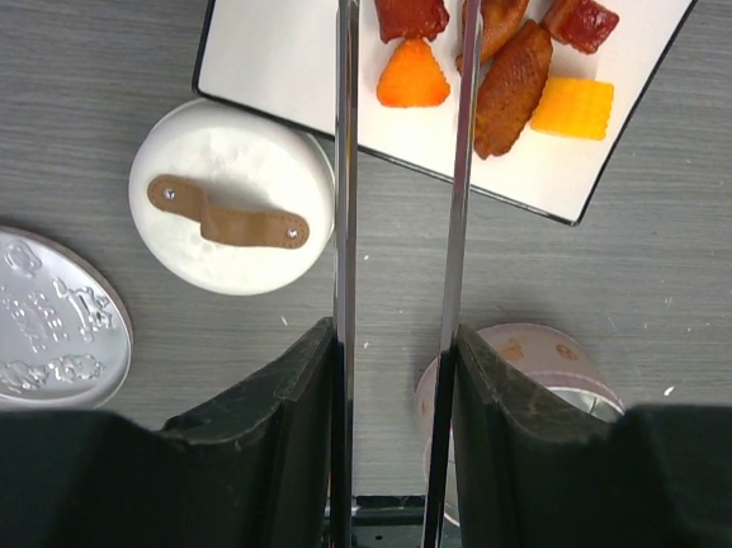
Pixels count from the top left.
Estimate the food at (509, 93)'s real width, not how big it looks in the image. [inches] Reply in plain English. roughly 1.1 in
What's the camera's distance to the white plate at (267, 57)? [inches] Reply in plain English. It's roughly 9.1 in from the lens.
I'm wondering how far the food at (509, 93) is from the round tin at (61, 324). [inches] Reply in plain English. They're about 11.6 in apart.
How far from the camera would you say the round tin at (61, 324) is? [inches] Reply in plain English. About 12.0 in.
